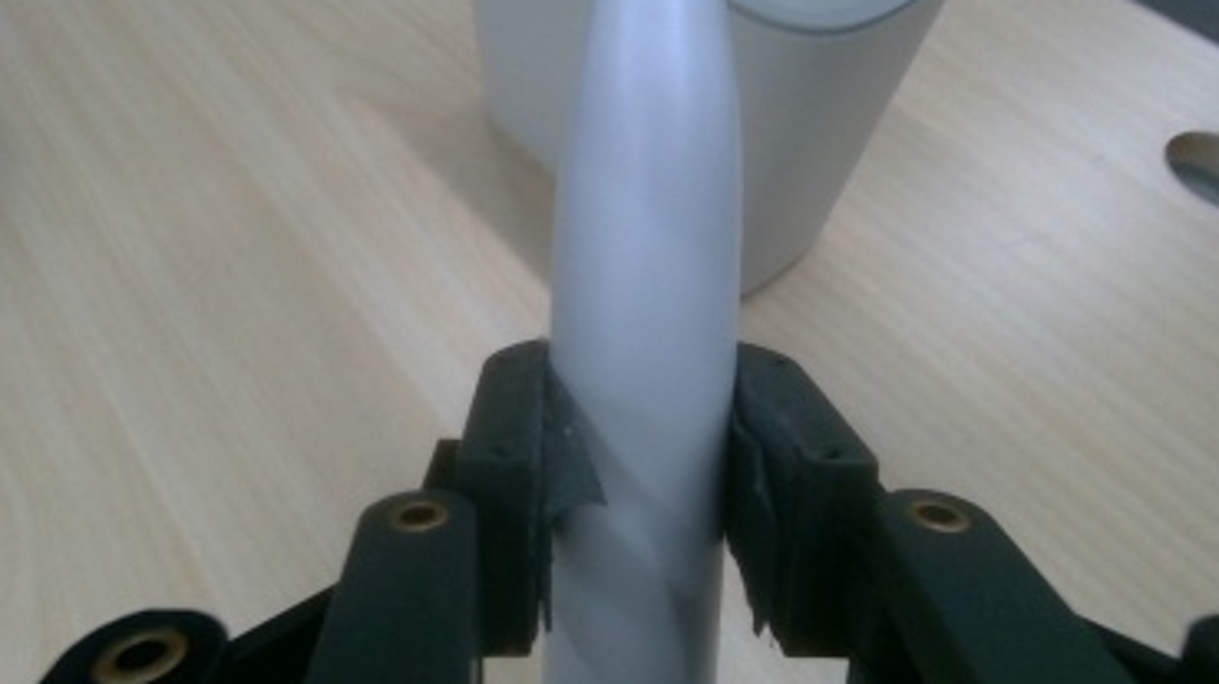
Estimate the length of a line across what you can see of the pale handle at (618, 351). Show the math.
Physical span ≈ 2.3 cm
Opposite edges: (549, 349), (734, 356)
Span in pixels = sqrt((734 - 549)^2 + (356 - 349)^2) = 185 px
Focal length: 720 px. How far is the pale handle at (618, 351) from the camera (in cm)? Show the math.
Depth = focal length * physical span / span in pixels = 720 * 2.3 / 185 = 9.0 cm
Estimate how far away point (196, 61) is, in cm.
31.6
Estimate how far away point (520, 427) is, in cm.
7.8
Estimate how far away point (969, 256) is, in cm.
27.3
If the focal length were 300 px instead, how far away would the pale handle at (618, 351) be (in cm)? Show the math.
Depth = focal length * physical span / span in pixels = 300 * 2.3 / 185 = 3.7 cm
